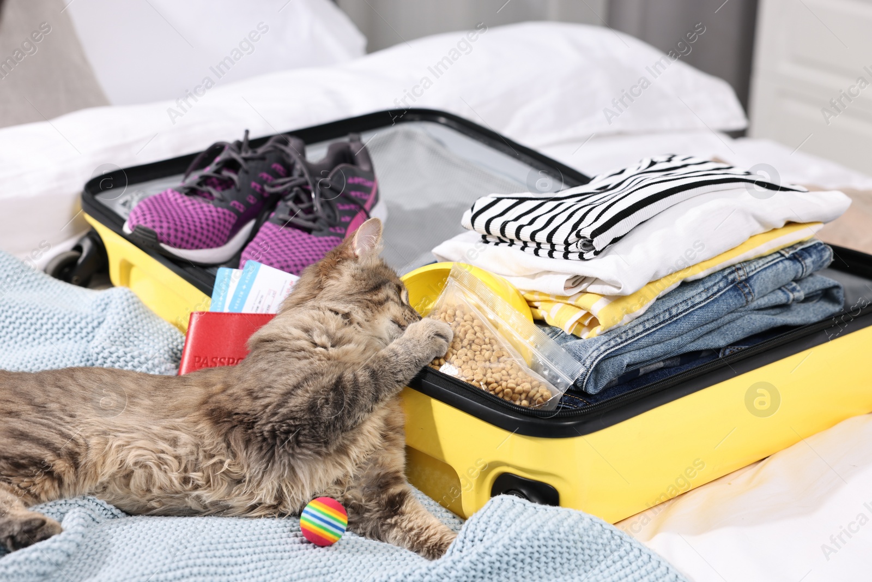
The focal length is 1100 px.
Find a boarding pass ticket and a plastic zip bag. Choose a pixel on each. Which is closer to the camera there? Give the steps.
Boarding pass ticket: pixel (250, 289), depth ≈ 106.4 cm
Plastic zip bag: pixel (501, 346), depth ≈ 92.4 cm
Comparison: 92.4 < 106.4
Answer: plastic zip bag
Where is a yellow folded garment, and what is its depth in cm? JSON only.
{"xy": [631, 306], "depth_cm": 92.8}
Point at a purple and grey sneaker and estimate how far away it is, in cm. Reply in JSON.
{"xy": [215, 201], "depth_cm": 121.4}
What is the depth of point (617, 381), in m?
0.93
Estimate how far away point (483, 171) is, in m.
1.42
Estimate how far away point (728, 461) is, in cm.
95.4
